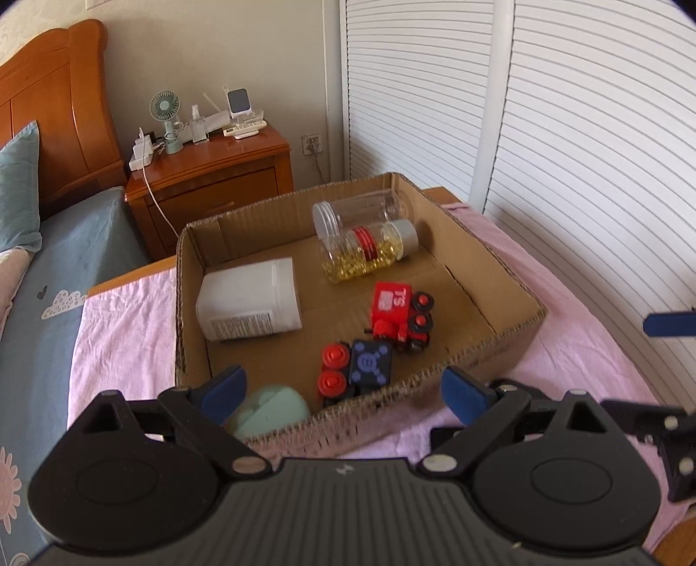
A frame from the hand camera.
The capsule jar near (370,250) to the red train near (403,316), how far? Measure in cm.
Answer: Around 7.7 centimeters.
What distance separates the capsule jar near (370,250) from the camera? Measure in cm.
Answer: Around 29.2 centimeters.
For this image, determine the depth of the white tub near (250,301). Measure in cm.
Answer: Around 24.5 centimeters.
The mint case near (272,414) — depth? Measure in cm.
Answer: Around 20.2 centimeters.
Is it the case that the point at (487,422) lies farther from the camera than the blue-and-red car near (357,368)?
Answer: No.
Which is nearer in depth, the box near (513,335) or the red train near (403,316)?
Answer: The box.
